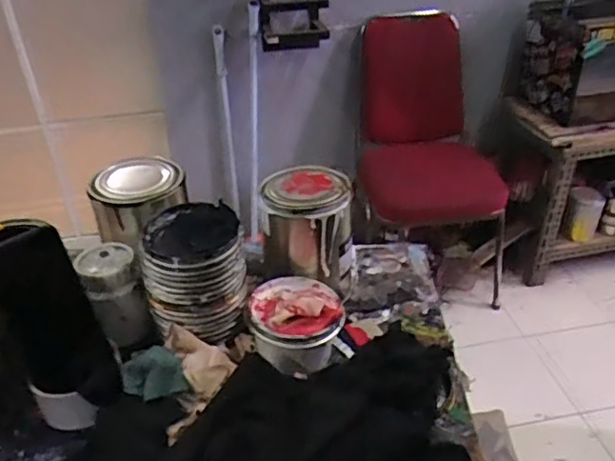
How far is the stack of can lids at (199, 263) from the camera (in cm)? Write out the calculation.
Endpoints: (208, 202), (208, 343)
Actual size ≈ 15.0 cm
Apparent size = 343 - 202 = 141 px
Focal length ≈ 580 px
Distance = focal length · actual size / apparent size = 580 · 15.0 / 141 = 61.7 cm
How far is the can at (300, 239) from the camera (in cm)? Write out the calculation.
Endpoints: (343, 172), (343, 299)
Actual size ≈ 15.1 cm
Apparent size = 299 - 172 = 127 px
Distance = focal length · actual size / apparent size = 580 · 15.1 / 127 = 69.0 cm
